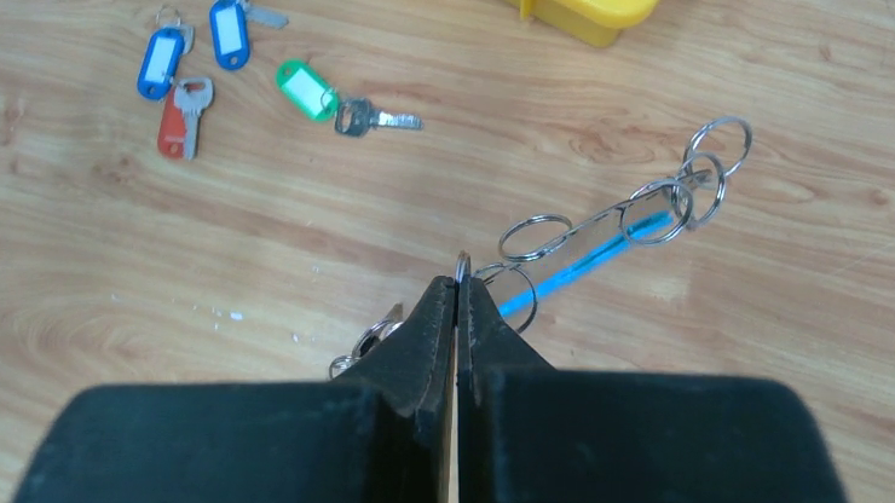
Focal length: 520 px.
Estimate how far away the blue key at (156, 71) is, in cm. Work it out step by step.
Physical size ≈ 4.9 cm
Endpoints: (147, 99), (173, 27)
Apparent size = √((173 − 147)² + (99 − 27)²) = 77 px
Distance = focal length × physical size / apparent size = 520 × 4.9 / 77 = 33.1 cm
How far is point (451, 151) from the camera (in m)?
0.299
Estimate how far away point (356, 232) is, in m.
0.297
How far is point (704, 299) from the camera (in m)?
0.270
